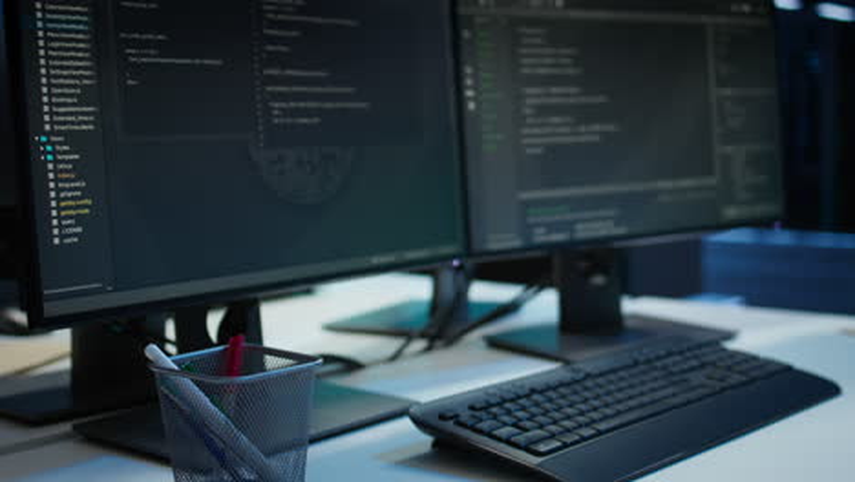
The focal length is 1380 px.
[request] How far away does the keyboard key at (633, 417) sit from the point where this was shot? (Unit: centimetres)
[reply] About 121 centimetres from the camera.
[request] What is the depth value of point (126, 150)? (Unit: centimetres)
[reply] 119 centimetres from the camera.
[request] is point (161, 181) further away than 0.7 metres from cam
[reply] yes
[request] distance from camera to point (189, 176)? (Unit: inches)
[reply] Close to 49 inches.
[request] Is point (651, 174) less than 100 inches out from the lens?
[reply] yes
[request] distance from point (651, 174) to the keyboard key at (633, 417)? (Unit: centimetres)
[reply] approx 45 centimetres
